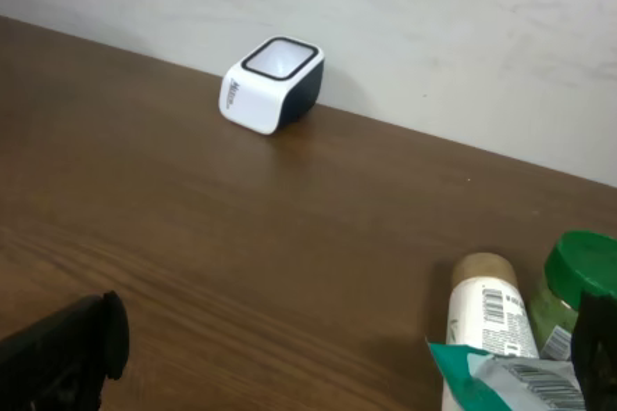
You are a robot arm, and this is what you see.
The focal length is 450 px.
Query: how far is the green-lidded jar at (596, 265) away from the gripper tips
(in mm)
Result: 244
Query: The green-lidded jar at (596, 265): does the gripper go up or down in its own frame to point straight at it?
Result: down
